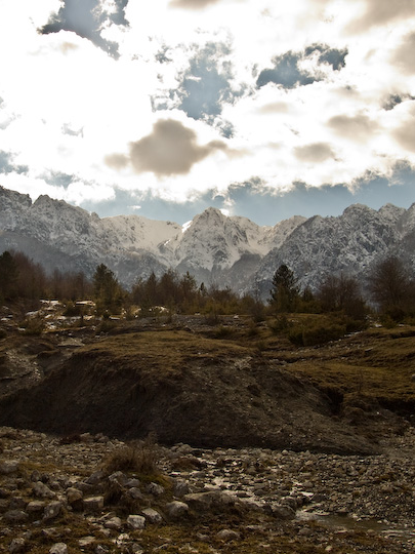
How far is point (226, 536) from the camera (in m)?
6.73
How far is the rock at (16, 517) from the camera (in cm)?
686.7
